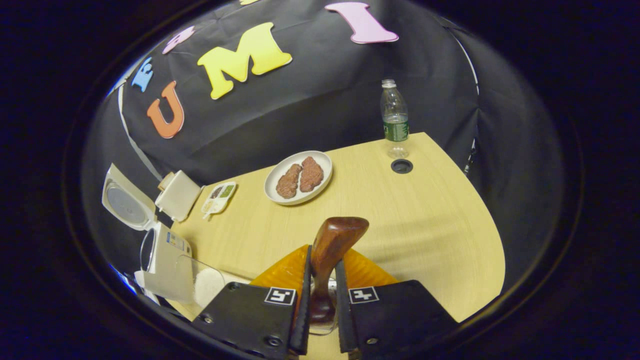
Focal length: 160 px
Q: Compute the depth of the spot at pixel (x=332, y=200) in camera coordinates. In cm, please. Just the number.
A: 34.1
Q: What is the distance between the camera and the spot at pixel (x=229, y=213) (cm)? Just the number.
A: 43.6
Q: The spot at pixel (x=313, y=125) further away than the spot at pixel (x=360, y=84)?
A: Yes
